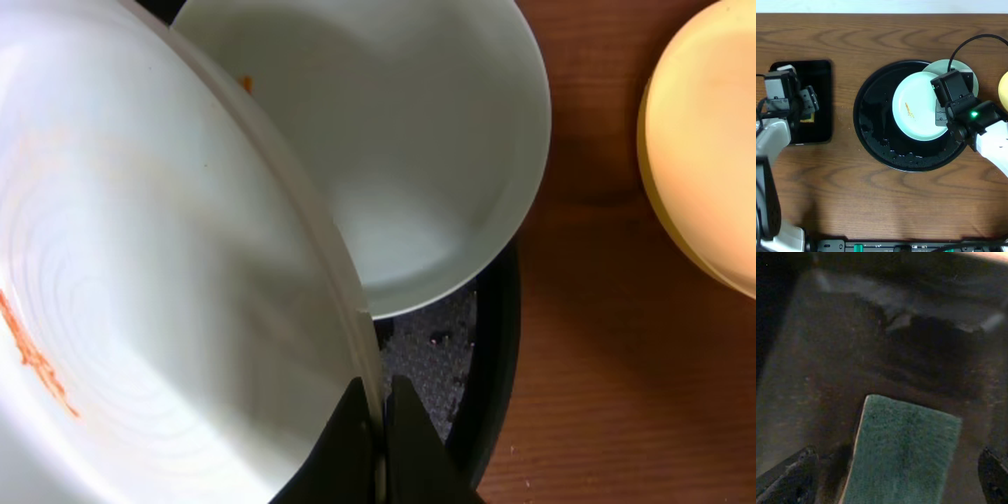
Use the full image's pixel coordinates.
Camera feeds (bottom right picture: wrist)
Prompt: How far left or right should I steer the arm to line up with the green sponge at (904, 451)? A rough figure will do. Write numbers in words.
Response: right four millimetres

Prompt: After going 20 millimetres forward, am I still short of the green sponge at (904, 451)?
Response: yes

